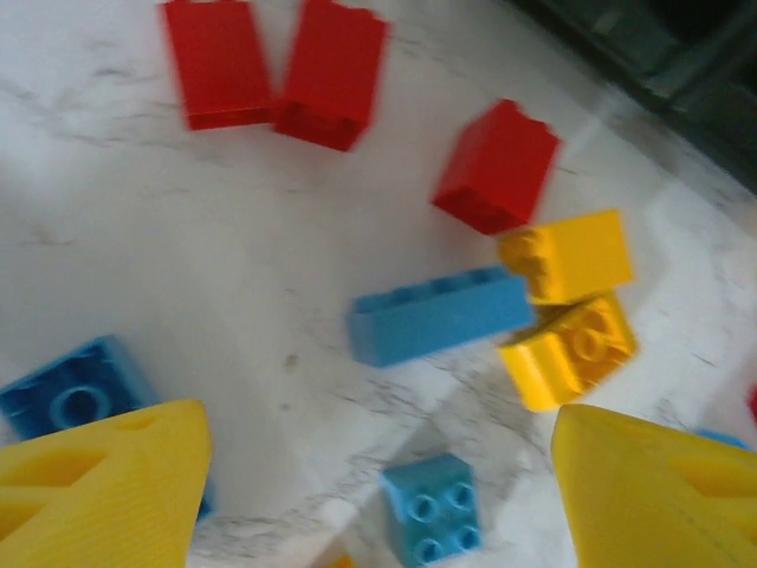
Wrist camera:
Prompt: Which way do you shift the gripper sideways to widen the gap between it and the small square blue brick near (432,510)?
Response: Left

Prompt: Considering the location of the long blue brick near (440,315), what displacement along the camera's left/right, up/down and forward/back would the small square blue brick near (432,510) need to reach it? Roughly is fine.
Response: Right: 0 centimeters, up: 7 centimeters, back: 0 centimeters

